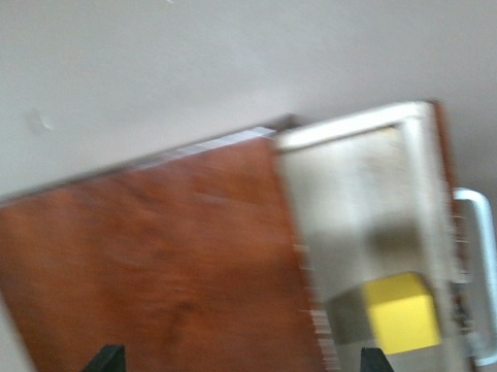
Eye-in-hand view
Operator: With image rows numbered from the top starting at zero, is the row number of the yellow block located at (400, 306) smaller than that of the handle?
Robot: No
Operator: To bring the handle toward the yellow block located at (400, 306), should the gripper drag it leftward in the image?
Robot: Yes
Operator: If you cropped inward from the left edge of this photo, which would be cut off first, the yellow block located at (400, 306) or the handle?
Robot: The yellow block
